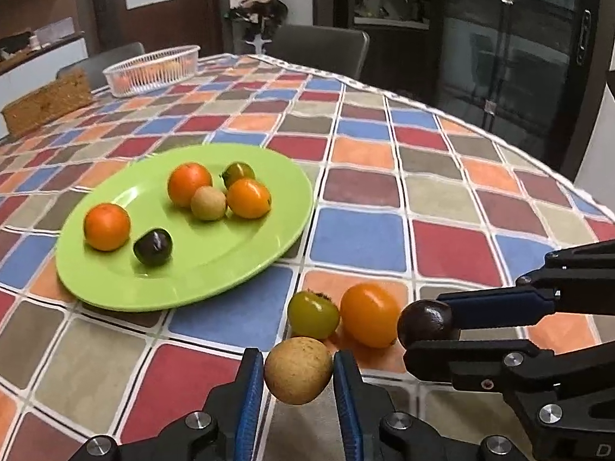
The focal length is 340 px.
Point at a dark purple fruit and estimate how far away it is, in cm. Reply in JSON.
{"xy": [426, 322], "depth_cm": 13.5}
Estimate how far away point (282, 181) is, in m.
0.278
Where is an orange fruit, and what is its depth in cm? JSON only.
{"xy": [369, 314], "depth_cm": 17.2}
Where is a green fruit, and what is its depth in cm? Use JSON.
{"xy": [313, 313], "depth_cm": 17.4}
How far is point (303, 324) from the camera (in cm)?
17.3
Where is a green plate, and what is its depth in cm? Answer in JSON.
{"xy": [247, 252], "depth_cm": 21.9}
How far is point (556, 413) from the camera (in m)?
0.066
